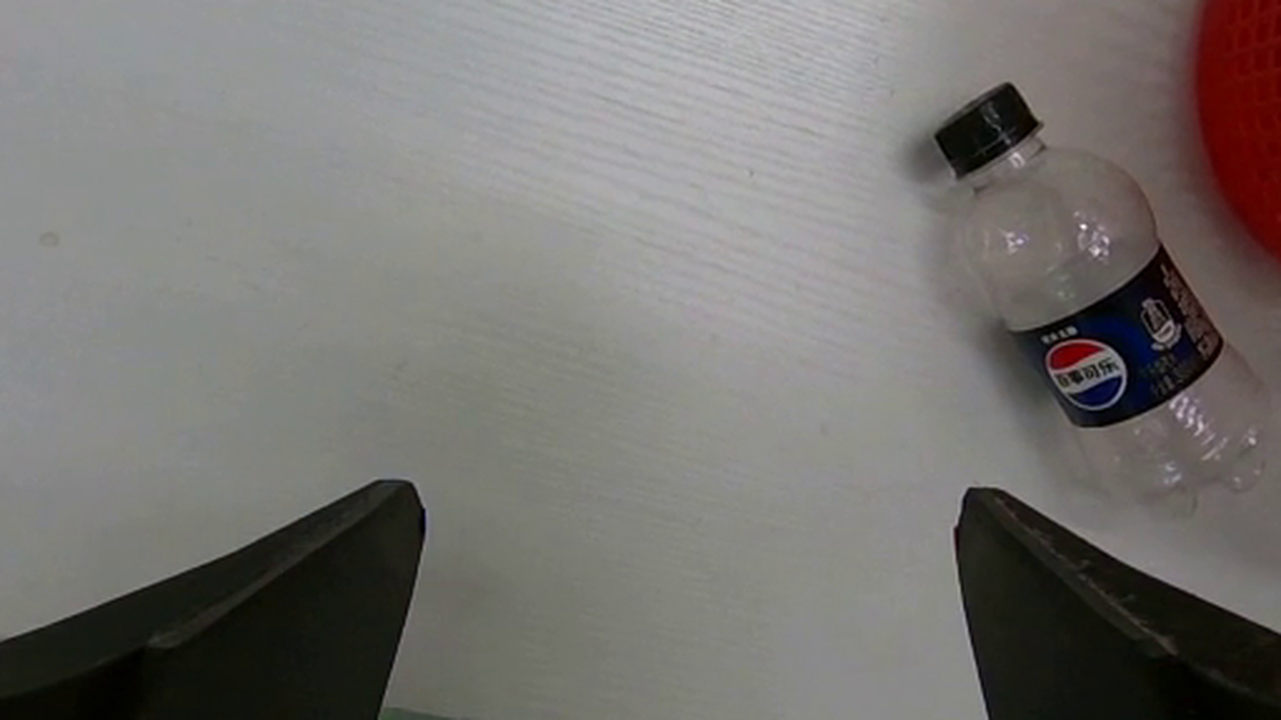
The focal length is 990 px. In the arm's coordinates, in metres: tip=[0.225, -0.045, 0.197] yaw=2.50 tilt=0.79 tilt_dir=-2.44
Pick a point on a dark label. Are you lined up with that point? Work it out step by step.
Dark label: pixel (1134, 348)
Going straight down, the gripper lands at: (585, 380)
Gap right in the picture ≈ 0.166 m
Gap up in the picture ≈ 0.013 m
Picture right, in the arm's axes = (cos(yaw), sin(yaw)) = (cos(2.50), sin(2.50)) = (-0.801, 0.598)
Picture up, in the arm's axes = (-sin(yaw), cos(yaw)) = (-0.598, -0.801)
Move = gap right × picture right + gap up × picture up = 0.166 × (-0.801, 0.598) + 0.013 × (-0.598, -0.801) = (-0.141, 0.089) m
Goal = tip + move = (0.225, -0.045) + (-0.141, 0.089) = (0.084, 0.044) m
Distance to move = √((-0.141)² + 0.089²) = 0.167 m
Lined up (within 0.02 m)? 0.167 ≥ 0.02, so no
